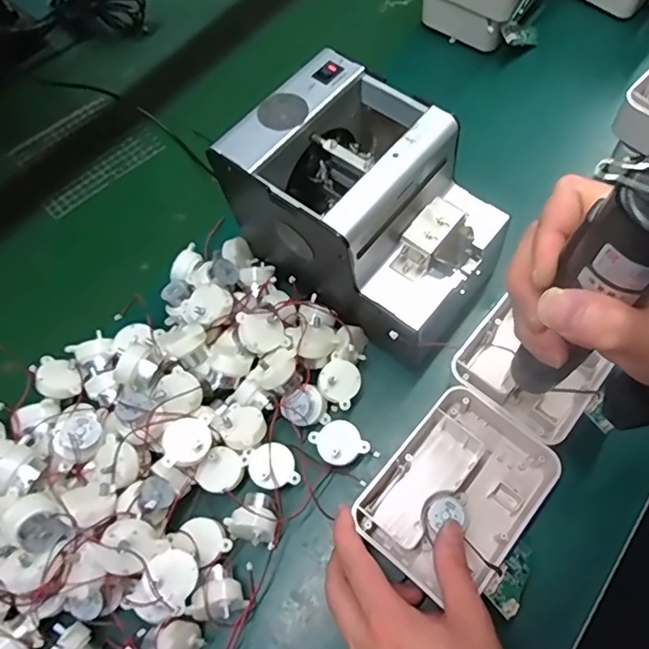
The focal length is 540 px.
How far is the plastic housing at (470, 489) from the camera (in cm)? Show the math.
Opposite edges: (523, 426), (402, 574)
True span ≈ 13.8 cm
Span in pixels = sqrt((523 - 402)^2 + (574 - 426)^2) = 191 px
Distance from the camera = focal length * true span / span in pixels = 540 * 13.8 / 191 = 39.0 cm
